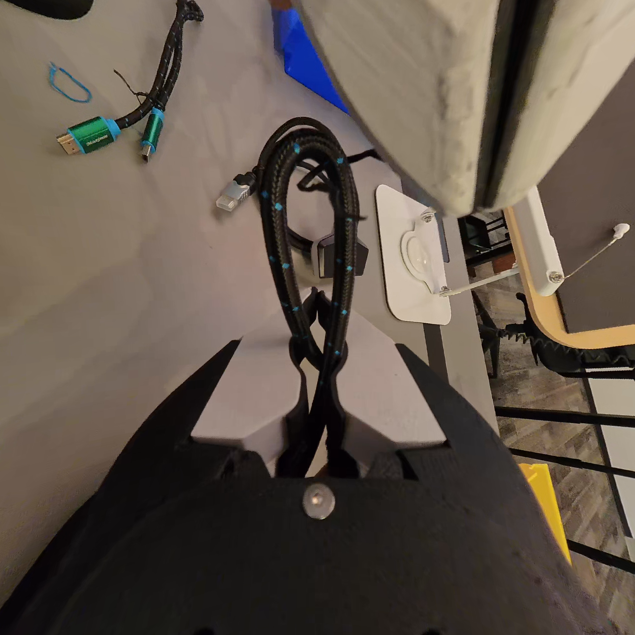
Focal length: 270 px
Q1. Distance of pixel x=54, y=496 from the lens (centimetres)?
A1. 16.6

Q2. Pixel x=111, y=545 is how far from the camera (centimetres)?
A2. 4.7

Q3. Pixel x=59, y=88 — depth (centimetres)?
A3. 21.1

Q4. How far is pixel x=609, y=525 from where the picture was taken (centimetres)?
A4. 288.9

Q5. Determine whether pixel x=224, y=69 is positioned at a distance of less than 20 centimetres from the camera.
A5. no

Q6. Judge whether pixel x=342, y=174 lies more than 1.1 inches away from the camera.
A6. yes

